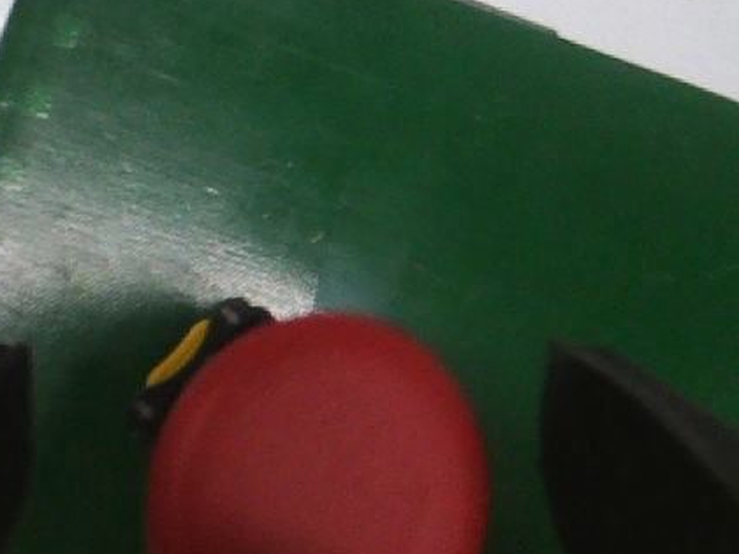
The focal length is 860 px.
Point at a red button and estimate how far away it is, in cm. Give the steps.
Position in the image: (319, 475)
Edge pixels: (150, 489), (488, 489)
Span in the image = 488 - 150 = 338 px
Real span: about 4.2 cm
Depth = focal length * real span / span in the image = 860 * 4.2 / 338 = 10.7 cm
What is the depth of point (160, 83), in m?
0.17
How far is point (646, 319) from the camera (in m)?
0.18
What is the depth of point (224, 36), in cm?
17.4
